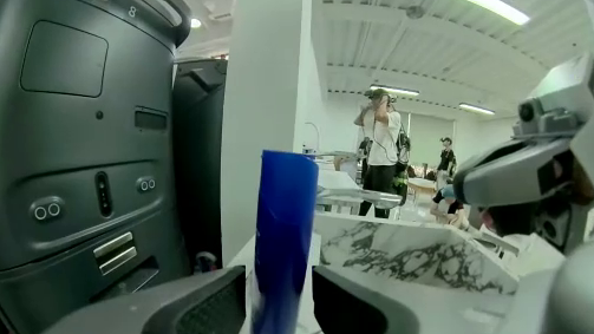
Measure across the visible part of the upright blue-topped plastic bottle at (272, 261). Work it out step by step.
Real span: about 3.1 cm
Edges: (254, 260), (307, 264)
Span in the image = sqrt((307 - 254)^2 + (264 - 260)^2) = 53 px
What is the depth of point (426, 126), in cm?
369.2
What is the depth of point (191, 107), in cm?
69.3
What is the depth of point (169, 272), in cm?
47.5
